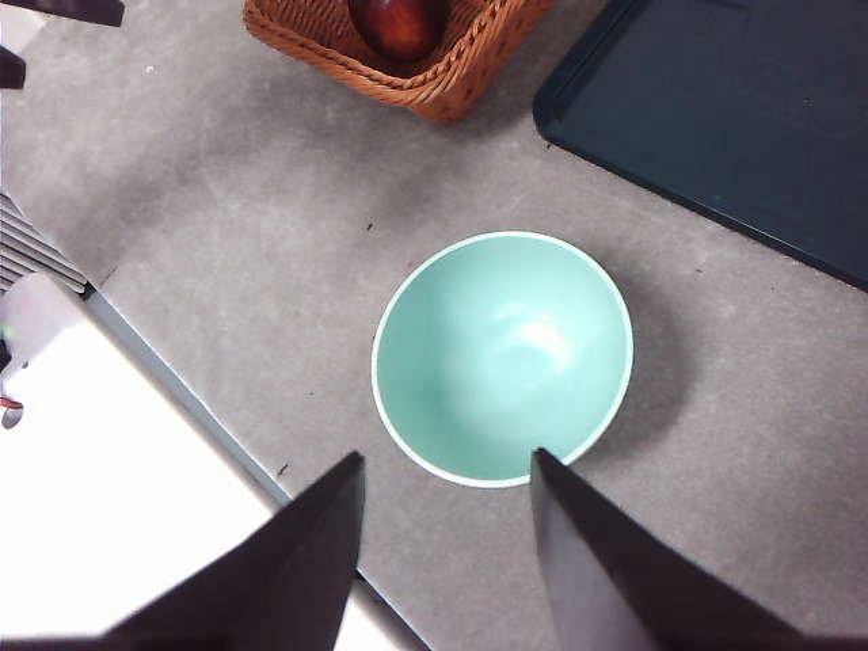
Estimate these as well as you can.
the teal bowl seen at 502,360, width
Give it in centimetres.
12 centimetres, roughly.
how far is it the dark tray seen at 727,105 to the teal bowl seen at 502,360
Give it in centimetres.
I'd say 19 centimetres.
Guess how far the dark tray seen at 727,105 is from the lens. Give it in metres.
Depth: 0.34 metres.
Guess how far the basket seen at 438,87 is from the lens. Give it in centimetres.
Looks like 34 centimetres.
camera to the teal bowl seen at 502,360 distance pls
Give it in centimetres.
33 centimetres, roughly.
